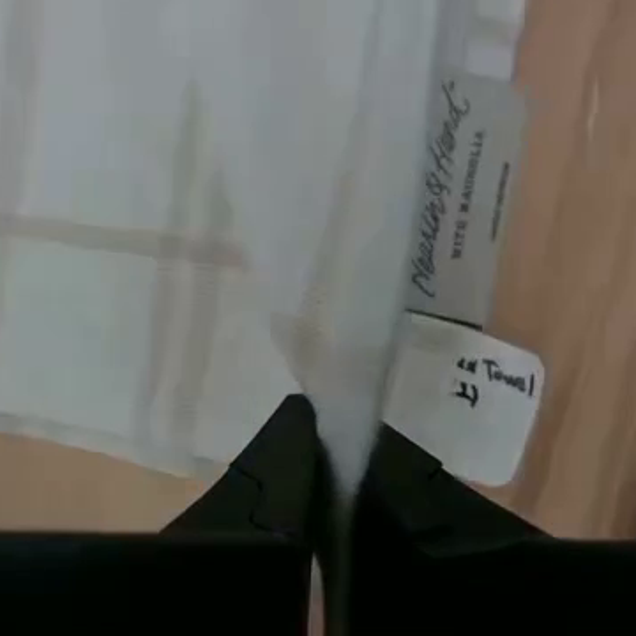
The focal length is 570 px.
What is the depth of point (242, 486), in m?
0.068
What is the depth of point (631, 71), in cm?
14.1
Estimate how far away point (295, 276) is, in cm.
15.5
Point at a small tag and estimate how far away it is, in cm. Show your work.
Pixel: (479, 106)
Endpoints: (445, 317), (484, 78)
Span in pixels = √((484 − 445)² + (317 − 78)²) = 242 px
Physical span ≈ 6.3 cm
Distance from the camera = focal length × physical span ÷ span in pixels = 570 × 6.3 ÷ 242 = 14.8 cm
